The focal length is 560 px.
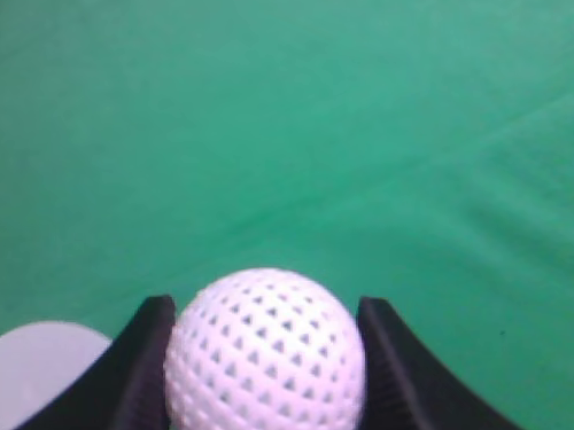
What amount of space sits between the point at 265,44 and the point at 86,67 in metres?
0.109

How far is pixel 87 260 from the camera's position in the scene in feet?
1.091

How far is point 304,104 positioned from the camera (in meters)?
0.307

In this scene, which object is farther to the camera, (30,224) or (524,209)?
(30,224)

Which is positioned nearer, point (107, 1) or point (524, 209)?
point (524, 209)

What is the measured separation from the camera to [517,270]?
0.290 metres

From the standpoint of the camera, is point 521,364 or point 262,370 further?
point 521,364

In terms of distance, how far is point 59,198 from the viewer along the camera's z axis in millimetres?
335

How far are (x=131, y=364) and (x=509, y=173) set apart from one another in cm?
24.6

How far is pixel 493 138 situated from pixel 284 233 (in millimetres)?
118

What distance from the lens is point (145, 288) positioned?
32.7 centimetres

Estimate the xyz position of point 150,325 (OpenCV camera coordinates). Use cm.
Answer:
(-2.4, 2.0, 10.1)

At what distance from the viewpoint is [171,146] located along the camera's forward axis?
1.053 ft

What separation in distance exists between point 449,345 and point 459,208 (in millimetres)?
71

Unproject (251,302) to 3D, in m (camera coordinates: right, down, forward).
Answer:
(-0.006, 0.015, 0.100)

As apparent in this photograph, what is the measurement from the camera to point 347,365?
0.328 feet

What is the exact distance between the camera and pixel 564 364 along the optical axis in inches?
11.34

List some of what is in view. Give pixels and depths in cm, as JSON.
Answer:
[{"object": "round white plate", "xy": [22, 384], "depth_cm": 33.3}, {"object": "green table", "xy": [294, 111], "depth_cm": 30.8}, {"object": "white dimpled ball", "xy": [266, 380], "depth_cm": 9.3}]
